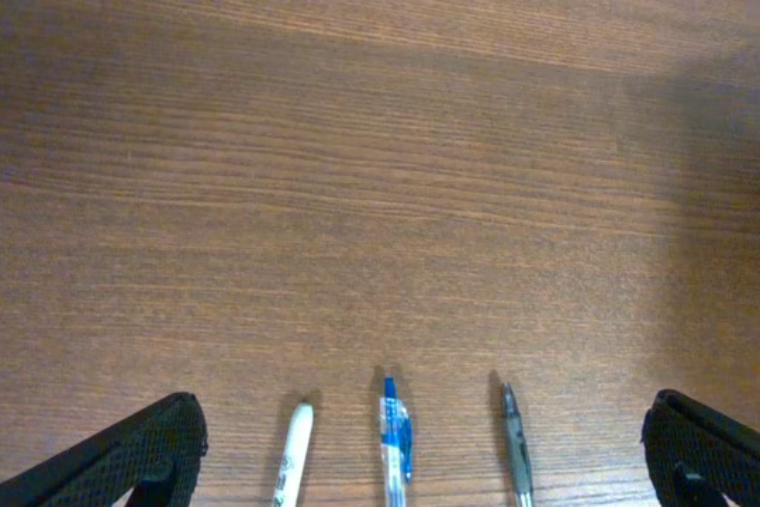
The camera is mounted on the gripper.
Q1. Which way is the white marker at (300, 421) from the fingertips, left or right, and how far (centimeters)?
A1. left 6.6 cm

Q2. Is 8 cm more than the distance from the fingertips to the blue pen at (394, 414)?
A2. no

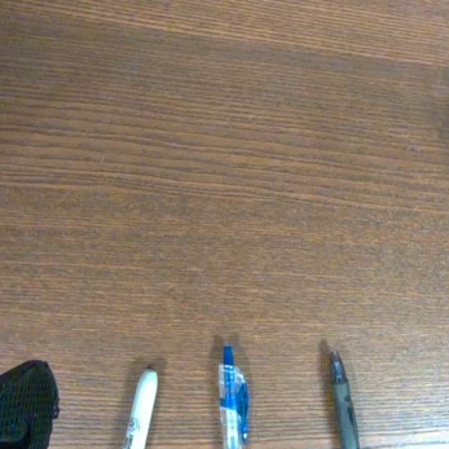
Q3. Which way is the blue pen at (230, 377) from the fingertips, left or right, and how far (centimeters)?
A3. left 1.9 cm

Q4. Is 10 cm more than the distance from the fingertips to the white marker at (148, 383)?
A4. no

